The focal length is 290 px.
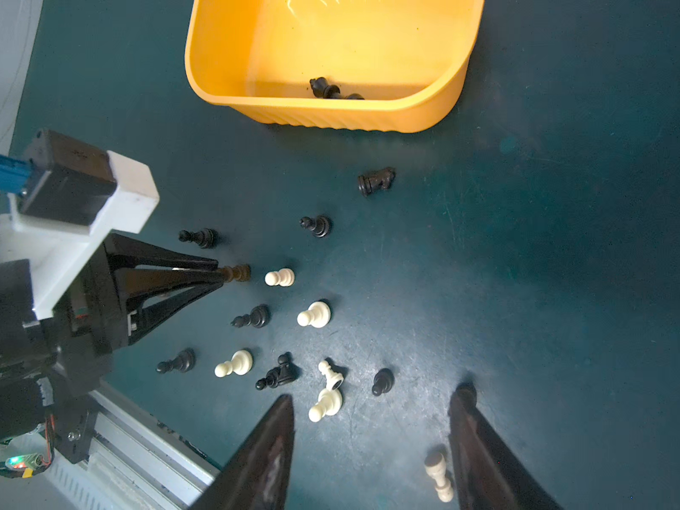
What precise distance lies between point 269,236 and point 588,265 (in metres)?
0.27

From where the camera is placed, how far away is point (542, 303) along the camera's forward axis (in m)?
0.20

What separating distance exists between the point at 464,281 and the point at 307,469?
21.2 cm

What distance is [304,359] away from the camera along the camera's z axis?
27.4 cm

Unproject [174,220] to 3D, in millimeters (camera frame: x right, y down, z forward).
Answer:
(-195, -39, 356)

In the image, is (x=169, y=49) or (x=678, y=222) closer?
(x=678, y=222)

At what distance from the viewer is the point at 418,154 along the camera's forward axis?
0.795 feet

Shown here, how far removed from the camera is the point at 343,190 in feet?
0.88

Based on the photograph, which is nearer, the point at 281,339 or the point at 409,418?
the point at 409,418

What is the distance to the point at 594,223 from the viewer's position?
0.19 metres

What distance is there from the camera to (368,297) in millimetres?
252

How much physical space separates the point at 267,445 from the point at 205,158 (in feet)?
1.10

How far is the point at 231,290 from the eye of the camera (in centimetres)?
31.4

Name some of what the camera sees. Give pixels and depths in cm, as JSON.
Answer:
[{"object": "box", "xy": [347, 114], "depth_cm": 21.2}]

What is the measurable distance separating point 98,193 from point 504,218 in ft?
0.83

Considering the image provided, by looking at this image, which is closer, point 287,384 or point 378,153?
point 378,153

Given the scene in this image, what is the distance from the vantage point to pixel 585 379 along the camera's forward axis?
0.18m

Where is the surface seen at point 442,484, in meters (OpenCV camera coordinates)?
(0.078, 0.160, 0.211)
